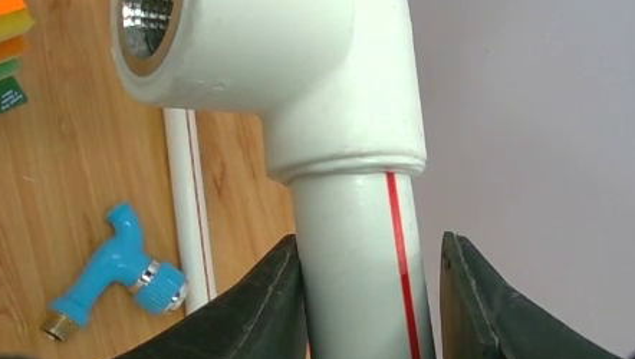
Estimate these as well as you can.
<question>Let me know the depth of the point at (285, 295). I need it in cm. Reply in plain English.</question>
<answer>Its depth is about 11.2 cm.</answer>
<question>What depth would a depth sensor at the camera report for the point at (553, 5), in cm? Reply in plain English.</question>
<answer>Depth: 49.8 cm.</answer>
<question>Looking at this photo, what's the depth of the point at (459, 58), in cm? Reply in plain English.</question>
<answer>The point at (459, 58) sits about 56.9 cm away.</answer>
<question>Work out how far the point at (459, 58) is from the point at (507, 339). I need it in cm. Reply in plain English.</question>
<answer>That's roughly 51.6 cm.</answer>
